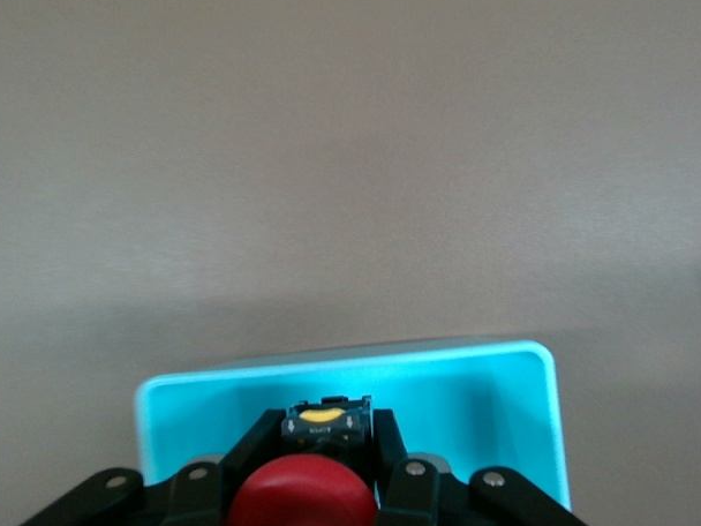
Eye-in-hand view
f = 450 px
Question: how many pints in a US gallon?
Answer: 8 US pints

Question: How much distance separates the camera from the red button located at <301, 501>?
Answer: approximately 103 millimeters

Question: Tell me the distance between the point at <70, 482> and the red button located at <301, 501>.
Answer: approximately 193 millimeters

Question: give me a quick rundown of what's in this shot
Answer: A bright cyan bin sits on a plain grey surface. Black gripper fingers reach in from the bottom edge around a red rounded part, with a small dark object with a yellow oval marking between their tips. The rest of the surface is empty.

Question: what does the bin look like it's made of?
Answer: It looks like smooth molded plastic.

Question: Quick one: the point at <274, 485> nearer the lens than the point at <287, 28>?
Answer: yes

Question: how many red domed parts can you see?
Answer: just one

